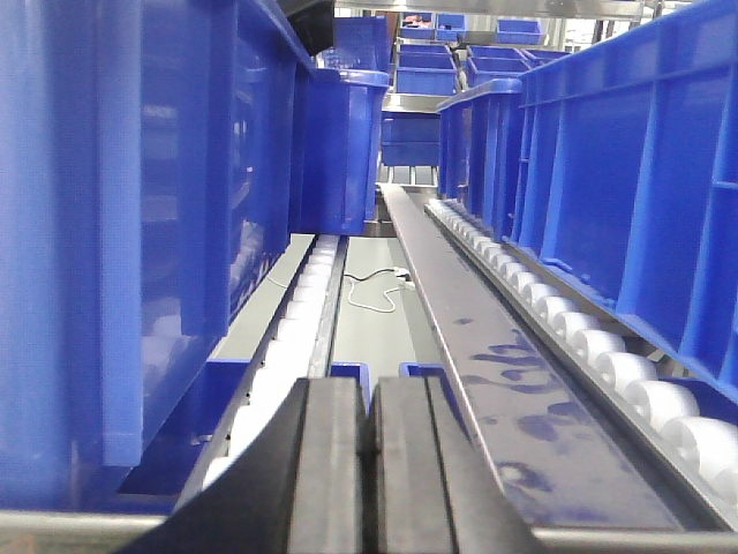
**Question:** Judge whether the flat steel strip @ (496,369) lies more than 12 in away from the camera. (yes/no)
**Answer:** no

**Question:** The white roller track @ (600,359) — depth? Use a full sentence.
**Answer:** The white roller track @ (600,359) sits 12.5 in from the camera.

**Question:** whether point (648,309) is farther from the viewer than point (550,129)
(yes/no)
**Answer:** no

